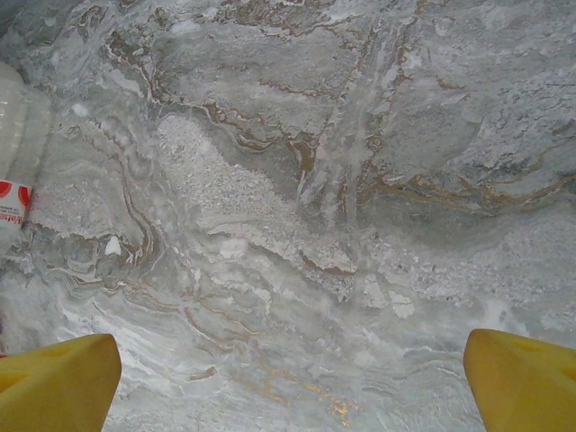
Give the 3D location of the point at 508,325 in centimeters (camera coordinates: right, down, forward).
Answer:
(11.1, 5.5, 17.6)

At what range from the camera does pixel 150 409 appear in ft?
0.867

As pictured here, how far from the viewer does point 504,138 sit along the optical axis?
19.4 cm

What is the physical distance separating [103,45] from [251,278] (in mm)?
335

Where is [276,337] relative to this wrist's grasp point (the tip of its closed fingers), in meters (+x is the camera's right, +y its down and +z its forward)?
(-0.009, 0.044, 0.137)

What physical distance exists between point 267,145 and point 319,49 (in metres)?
0.081

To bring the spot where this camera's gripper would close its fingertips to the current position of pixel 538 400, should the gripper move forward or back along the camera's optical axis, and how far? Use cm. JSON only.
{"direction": "back", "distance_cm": 2.5}

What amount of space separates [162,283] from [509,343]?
25.7 cm

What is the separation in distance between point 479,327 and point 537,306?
2.9 centimetres

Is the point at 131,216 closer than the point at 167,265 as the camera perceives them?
No

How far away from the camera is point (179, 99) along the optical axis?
0.320m

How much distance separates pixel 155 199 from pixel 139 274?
0.065 metres

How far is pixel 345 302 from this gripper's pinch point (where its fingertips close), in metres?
0.128

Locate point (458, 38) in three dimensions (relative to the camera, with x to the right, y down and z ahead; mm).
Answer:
(105, -111, 217)

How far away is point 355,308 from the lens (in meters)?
0.212

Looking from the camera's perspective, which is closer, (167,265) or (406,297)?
(406,297)

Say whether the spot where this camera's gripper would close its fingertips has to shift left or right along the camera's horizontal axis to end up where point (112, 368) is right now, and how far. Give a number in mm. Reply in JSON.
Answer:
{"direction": "left", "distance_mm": 47}

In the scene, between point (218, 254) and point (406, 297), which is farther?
point (218, 254)

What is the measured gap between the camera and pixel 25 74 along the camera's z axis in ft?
1.529

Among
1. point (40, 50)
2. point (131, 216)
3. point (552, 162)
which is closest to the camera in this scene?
point (552, 162)

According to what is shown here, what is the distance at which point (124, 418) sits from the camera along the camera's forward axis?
27.4 centimetres

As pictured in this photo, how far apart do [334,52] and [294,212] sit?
0.398 ft

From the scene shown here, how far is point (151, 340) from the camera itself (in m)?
0.277

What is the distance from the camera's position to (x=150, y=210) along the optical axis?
0.308 meters

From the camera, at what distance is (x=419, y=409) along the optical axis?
0.609ft

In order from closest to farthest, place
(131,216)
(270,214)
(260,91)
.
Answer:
(270,214)
(260,91)
(131,216)

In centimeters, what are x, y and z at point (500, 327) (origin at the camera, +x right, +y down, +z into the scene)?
(10.8, 5.6, 17.7)
